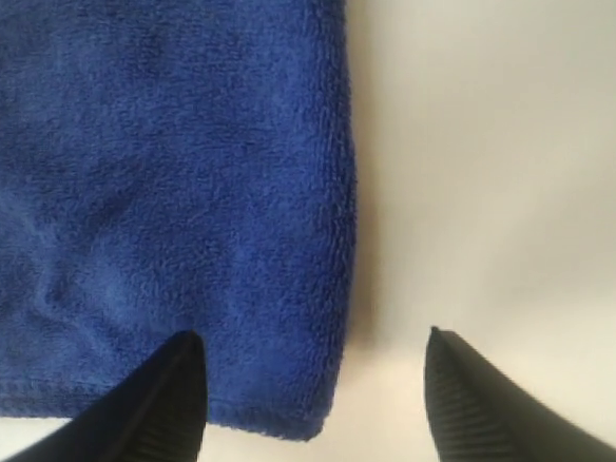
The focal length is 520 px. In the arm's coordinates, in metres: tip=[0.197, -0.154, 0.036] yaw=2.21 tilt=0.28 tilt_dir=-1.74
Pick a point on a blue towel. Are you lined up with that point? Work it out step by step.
Blue towel: at (165, 178)
Going straight down, the gripper lands at: (322, 348)
Gap right in the image ≈ -0.043 m
Gap up in the image ≈ 0.042 m
Image right, in the arm's axes = (cos(yaw), sin(yaw)) = (cos(2.21), sin(2.21)) = (-0.597, 0.803)
Image up, in the arm's axes = (-sin(yaw), cos(yaw)) = (-0.803, -0.597)
Move = gap right × image right + gap up × image up = -0.043 × (-0.597, 0.803) + 0.042 × (-0.803, -0.597) = (-0.008, -0.060) m
Target = tip + move = (0.197, -0.154) + (-0.008, -0.060) = (0.189, -0.214) m
Distance to move = √((-0.008)² + (-0.060)²) = 0.061 m
Lined up (within 0.02 m)? 0.061 ≥ 0.02, so no
